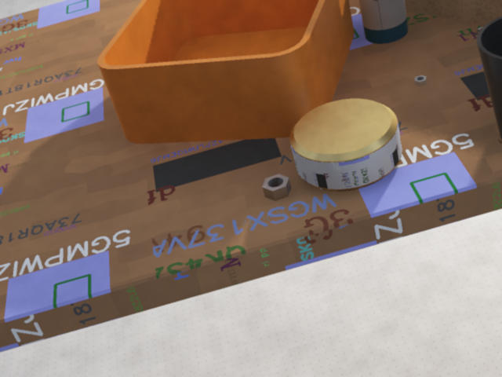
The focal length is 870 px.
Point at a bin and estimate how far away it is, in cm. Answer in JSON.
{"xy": [224, 83], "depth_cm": 72.6}
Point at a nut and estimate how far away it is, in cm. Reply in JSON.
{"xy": [276, 187], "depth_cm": 67.2}
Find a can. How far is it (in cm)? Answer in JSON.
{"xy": [346, 144], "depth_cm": 65.2}
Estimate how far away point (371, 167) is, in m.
0.651
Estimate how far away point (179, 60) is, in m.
0.906
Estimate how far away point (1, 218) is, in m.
0.745
